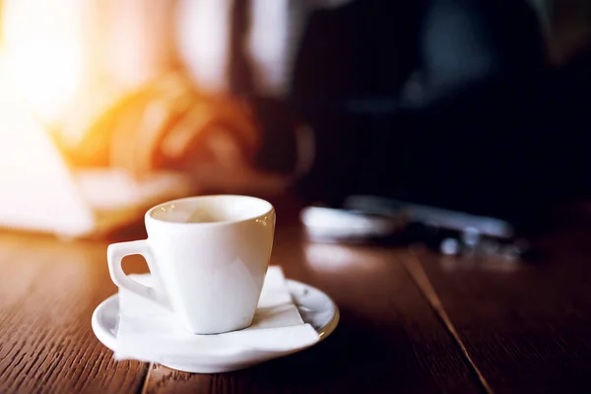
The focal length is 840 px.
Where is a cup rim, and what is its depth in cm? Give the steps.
Pixel: (207, 224)
Opposite edges: (144, 215), (274, 208)
Span in the image = √((274 - 144)² + (215 - 208)²) = 130 px
Actual span ≈ 6.6 cm
Depth = focal length · actual span / span in the image = 840 · 6.6 / 130 = 42.6 cm
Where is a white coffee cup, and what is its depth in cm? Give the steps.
Pixel: (204, 260)
Opposite edges: (113, 280), (271, 242)
Span in the image = √((271 - 113)² + (280 - 242)²) = 163 px
Actual span ≈ 8.1 cm
Depth = focal length · actual span / span in the image = 840 · 8.1 / 163 = 41.7 cm
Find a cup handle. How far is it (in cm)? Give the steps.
Pixel: (124, 279)
Opposite edges: (114, 243), (170, 309)
Span in the image = √((170 - 114)² + (309 - 243)²) = 87 px
Actual span ≈ 4.4 cm
Depth = focal length · actual span / span in the image = 840 · 4.4 / 87 = 42.5 cm
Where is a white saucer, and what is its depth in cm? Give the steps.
Pixel: (303, 301)
Opposite edges: (98, 339), (337, 321)
Span in the image = √((337 - 98)² + (339 - 321)²) = 240 px
Actual span ≈ 12.3 cm
Depth = focal length · actual span / span in the image = 840 · 12.3 / 240 = 43.0 cm
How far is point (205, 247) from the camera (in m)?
0.409
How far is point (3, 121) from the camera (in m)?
0.662
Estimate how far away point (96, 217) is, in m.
0.662
